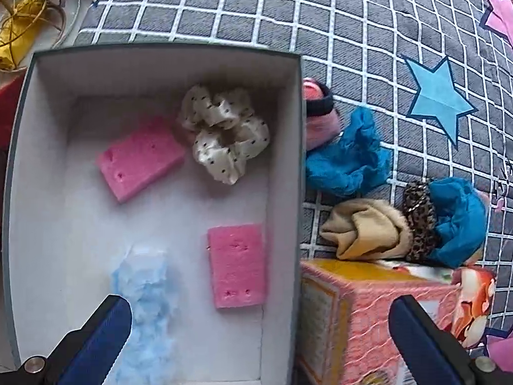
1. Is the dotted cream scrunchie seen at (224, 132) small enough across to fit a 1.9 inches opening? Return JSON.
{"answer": false}
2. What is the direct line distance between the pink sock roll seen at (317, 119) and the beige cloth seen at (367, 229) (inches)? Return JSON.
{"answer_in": 4.2}
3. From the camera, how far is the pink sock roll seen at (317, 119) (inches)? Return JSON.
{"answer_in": 10.0}
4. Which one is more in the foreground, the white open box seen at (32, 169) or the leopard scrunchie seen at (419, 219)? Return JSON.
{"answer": "white open box"}
